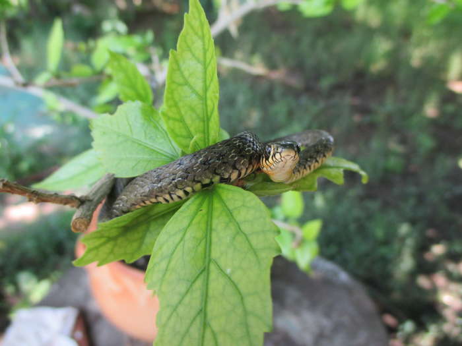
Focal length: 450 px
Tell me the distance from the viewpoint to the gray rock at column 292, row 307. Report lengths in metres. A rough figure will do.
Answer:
roughly 0.63 m
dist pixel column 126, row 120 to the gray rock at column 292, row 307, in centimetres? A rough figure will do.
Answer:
roughly 43 cm
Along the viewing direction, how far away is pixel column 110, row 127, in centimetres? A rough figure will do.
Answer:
roughly 31 cm
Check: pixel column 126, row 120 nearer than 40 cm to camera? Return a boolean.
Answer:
true
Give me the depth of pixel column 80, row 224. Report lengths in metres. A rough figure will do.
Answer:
roughly 0.30 m
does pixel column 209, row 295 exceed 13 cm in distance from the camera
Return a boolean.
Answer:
true
